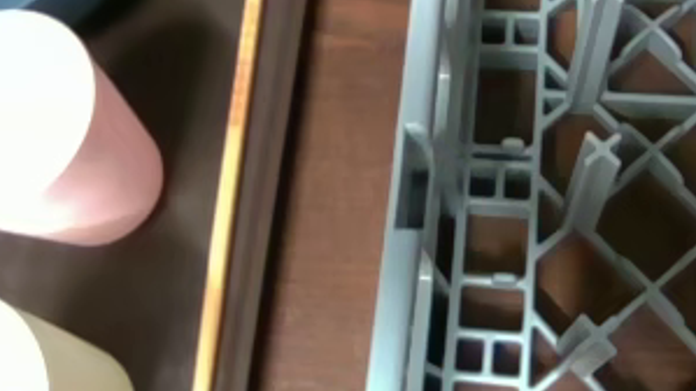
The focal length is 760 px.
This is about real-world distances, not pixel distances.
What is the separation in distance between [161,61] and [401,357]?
0.700 feet

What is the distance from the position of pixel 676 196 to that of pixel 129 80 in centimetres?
24.5

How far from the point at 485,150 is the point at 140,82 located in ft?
0.54

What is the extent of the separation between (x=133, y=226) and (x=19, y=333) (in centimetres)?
9.6

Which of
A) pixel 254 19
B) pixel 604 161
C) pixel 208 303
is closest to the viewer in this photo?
pixel 604 161

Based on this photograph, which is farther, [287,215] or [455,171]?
[287,215]

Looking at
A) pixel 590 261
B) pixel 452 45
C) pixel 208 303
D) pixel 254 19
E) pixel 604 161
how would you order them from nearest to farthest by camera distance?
pixel 604 161, pixel 452 45, pixel 590 261, pixel 208 303, pixel 254 19

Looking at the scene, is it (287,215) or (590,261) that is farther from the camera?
(287,215)

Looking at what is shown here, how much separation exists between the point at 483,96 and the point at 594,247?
0.254 feet

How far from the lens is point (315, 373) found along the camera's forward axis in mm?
301

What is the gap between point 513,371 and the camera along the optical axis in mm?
277

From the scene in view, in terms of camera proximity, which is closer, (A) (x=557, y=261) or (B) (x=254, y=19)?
(A) (x=557, y=261)

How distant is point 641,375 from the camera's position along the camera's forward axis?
0.28 meters

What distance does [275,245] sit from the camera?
0.32 metres

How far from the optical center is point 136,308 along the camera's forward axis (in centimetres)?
32.2

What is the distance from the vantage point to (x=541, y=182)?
0.951ft

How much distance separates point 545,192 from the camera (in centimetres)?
29.0

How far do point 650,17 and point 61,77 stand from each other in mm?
230

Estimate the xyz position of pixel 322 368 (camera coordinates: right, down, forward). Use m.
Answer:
(-0.009, 0.068, 0.302)

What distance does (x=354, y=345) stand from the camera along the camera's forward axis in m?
0.30

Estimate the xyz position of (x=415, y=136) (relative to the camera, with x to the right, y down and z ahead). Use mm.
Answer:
(20, -17, 217)

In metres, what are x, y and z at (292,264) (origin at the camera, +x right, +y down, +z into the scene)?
(-0.022, 0.028, 0.316)

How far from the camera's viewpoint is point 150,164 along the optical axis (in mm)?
319
